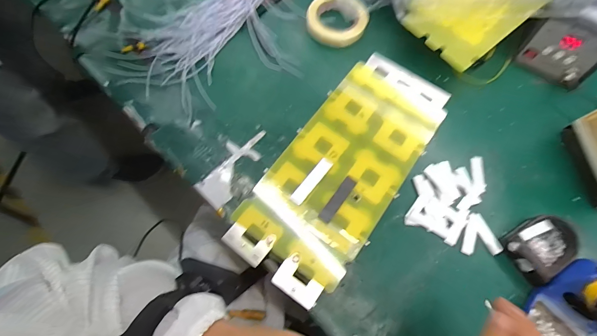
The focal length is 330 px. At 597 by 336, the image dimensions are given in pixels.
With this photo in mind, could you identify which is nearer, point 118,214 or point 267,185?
point 267,185

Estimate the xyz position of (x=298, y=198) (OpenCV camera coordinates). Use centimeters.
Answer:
(0.0, 3.6, 37.8)

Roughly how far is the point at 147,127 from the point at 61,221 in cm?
80.5

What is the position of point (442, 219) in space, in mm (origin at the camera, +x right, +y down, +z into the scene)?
(228, 82, 515)

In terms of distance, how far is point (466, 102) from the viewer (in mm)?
595

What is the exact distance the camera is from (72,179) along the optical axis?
108.7cm

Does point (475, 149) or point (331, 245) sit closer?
point (331, 245)

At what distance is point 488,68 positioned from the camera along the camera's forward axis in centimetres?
62.6

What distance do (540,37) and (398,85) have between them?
14.06 inches

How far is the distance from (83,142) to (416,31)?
1.024 m

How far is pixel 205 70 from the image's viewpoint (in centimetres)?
59.9

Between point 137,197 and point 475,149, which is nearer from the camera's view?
point 475,149

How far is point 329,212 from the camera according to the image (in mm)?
373

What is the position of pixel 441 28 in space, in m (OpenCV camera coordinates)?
(0.233, -0.227, 0.530)

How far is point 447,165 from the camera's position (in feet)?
1.784

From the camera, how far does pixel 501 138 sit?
1.886 ft

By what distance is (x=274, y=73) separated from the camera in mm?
592

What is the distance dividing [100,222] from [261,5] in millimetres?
984

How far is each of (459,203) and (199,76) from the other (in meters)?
0.498

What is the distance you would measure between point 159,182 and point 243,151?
0.802 metres

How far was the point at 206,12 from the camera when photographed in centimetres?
62.7

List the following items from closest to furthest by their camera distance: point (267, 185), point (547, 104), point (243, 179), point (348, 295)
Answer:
point (267, 185)
point (348, 295)
point (243, 179)
point (547, 104)

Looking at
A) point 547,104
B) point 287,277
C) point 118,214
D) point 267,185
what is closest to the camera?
point 287,277
